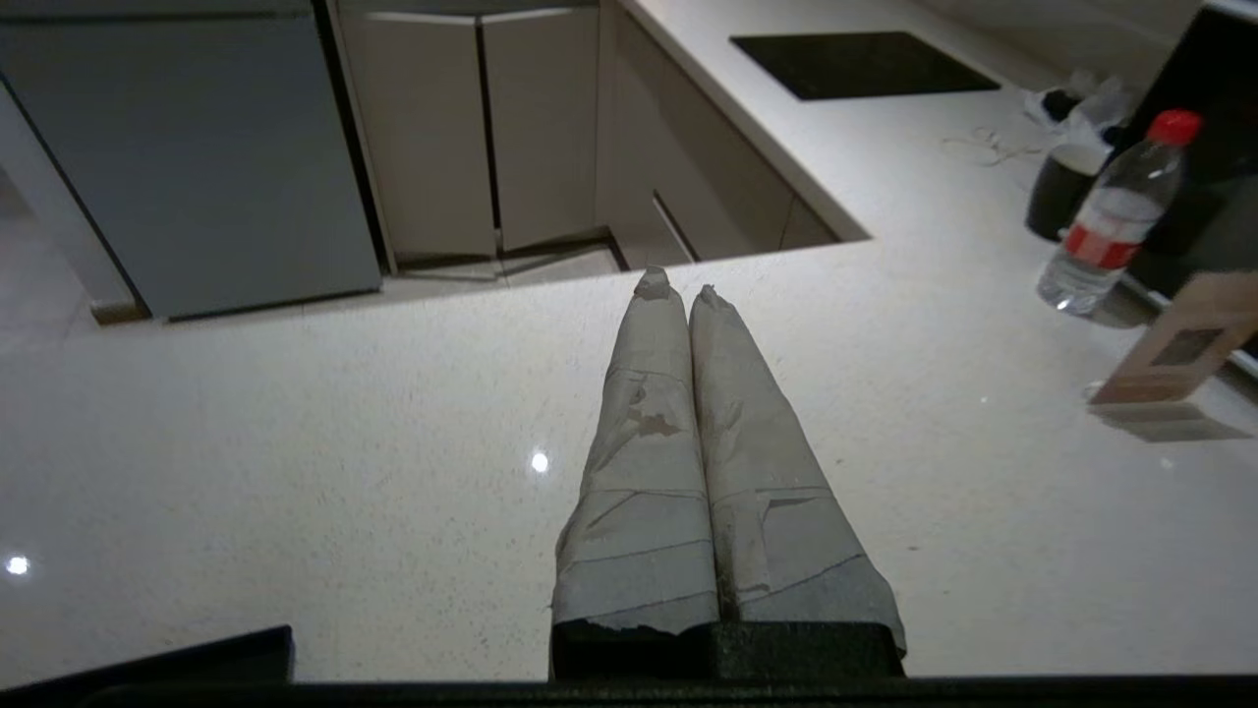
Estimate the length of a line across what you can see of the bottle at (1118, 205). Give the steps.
True size ≈ 6.3 cm
Edge pixels: (1093, 188), (1150, 227)
Size in the image = √((1150 - 1093)² + (227 - 188)²) = 69 px
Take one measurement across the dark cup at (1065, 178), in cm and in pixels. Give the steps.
True size ≈ 12.5 cm
Edge pixels: (1038, 234), (1082, 146)
Size in the image = √((1082 - 1038)² + (234 - 146)²) = 98 px
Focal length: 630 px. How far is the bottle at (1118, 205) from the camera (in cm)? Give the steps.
Depth = focal length · true size / size in the image = 630 · 6.3 / 69 = 57.5 cm
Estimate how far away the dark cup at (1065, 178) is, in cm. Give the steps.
Depth = focal length · true size / size in the image = 630 · 12.5 / 98 = 80.4 cm
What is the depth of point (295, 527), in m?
0.43
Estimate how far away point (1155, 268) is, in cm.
68.2
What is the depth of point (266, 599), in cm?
39.9
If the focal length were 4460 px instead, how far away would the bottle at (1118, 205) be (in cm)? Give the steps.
Depth = focal length · true size / size in the image = 4460 · 6.3 / 69 = 407.2 cm
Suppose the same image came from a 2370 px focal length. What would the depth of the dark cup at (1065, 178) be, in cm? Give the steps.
Depth = focal length · true size / size in the image = 2370 · 12.5 / 98 = 302.3 cm
